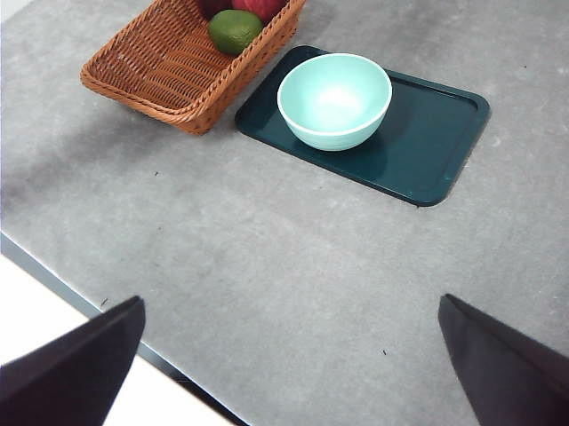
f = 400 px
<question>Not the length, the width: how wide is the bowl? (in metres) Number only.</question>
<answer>0.122</answer>
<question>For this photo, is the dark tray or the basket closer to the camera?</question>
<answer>dark tray</answer>
